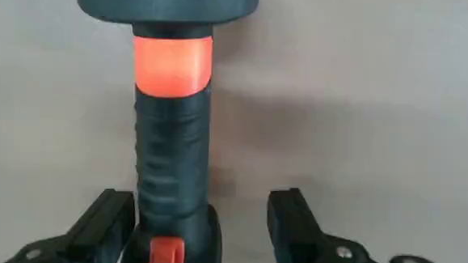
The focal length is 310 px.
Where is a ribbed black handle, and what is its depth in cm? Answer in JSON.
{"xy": [173, 126], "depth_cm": 12.5}
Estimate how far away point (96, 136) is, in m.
0.20
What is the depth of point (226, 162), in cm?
19.9
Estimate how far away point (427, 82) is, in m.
0.19
